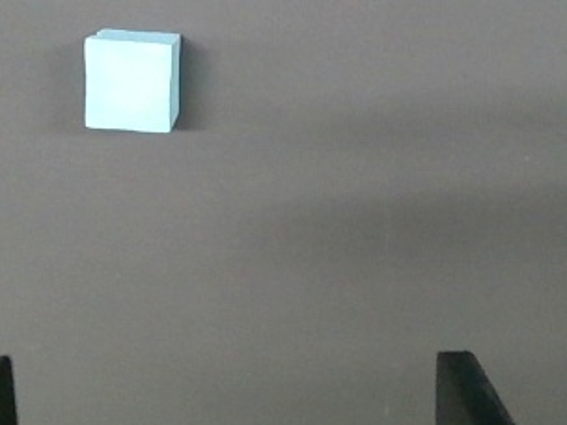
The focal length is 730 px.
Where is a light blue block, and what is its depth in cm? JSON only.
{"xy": [129, 64], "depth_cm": 47.7}
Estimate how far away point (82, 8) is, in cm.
53.3
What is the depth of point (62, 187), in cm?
56.6
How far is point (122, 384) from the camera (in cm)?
60.9
